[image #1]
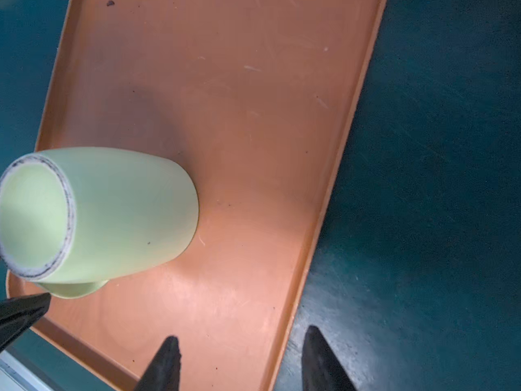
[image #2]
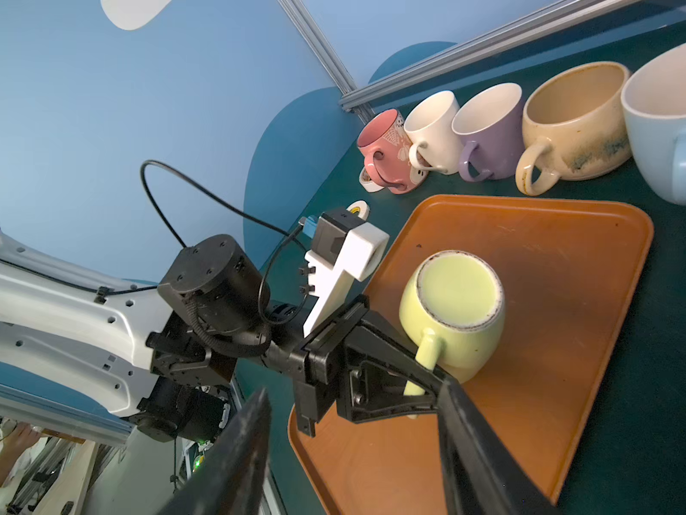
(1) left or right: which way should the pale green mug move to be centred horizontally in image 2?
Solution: left
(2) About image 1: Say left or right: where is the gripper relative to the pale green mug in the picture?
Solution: right
